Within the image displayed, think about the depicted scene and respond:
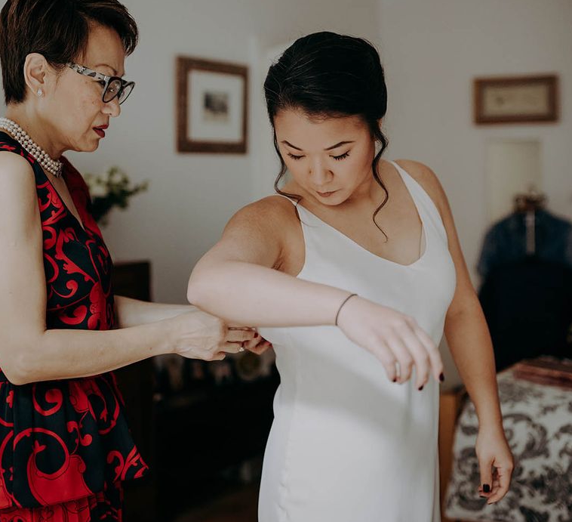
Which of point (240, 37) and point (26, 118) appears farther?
point (240, 37)

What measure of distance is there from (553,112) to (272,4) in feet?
6.19

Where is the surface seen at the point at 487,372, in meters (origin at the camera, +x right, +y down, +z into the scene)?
(0.40, 0.22, 1.36)

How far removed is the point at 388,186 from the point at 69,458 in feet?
2.50

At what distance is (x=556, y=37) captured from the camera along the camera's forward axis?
422 centimetres

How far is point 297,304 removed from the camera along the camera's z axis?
83cm

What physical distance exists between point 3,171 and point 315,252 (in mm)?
501

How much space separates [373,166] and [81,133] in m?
0.53

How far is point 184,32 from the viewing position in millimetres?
3299

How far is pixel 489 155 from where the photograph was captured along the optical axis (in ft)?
14.6

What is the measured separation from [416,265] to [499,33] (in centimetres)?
366

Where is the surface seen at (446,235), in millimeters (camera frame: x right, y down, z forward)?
(311, -50, 1312)

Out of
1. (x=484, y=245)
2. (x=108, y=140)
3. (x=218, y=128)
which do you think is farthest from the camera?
(x=484, y=245)

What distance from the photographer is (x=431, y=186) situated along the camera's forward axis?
135 cm

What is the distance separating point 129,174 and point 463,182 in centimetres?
240

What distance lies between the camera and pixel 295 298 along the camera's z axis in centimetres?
83

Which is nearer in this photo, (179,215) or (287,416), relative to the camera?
(287,416)

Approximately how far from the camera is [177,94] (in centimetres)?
328

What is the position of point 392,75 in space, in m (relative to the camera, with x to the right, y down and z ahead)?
(0.73, -1.28, 4.68)

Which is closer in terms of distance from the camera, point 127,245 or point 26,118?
point 26,118

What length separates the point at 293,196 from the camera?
121 centimetres

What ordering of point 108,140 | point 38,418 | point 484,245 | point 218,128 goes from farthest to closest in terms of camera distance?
point 484,245
point 218,128
point 108,140
point 38,418

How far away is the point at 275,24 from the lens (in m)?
3.81
